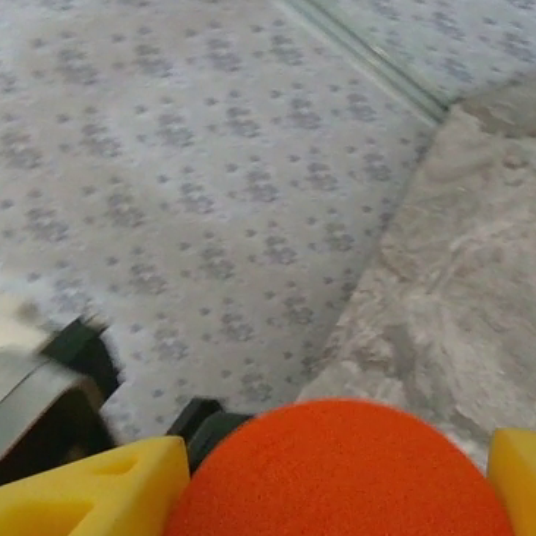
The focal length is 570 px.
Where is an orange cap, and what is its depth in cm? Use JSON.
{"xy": [333, 495], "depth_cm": 8.1}
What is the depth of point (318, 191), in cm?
78.9
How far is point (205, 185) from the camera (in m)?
0.73
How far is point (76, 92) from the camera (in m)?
0.67
